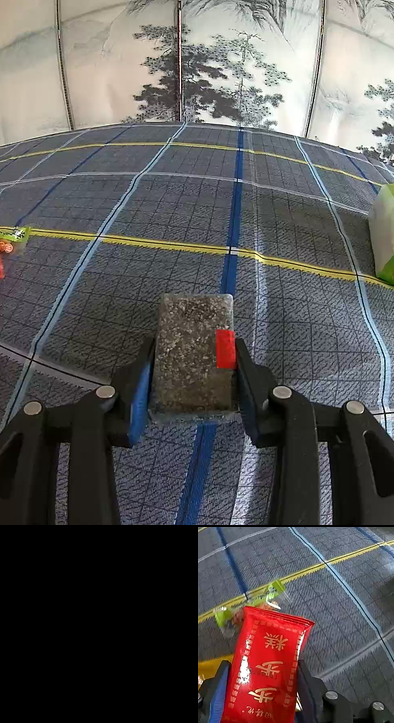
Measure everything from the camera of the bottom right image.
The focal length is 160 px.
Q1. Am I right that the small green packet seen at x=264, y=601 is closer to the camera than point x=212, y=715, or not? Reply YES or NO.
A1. NO

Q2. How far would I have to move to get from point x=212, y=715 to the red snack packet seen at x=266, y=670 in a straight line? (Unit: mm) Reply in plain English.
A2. The Euclidean distance from point x=212, y=715 to the red snack packet seen at x=266, y=670 measures 49 millimetres.

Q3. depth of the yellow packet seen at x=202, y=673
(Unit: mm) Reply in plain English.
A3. The scene depth at the yellow packet seen at x=202, y=673 is 120 millimetres.

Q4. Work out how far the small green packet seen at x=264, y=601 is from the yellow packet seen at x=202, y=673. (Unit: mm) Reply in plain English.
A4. The 3D distance between the small green packet seen at x=264, y=601 and the yellow packet seen at x=202, y=673 comes to 88 millimetres.

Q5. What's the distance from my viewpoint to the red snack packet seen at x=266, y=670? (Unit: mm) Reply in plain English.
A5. From the lens, the red snack packet seen at x=266, y=670 is about 105 millimetres away.

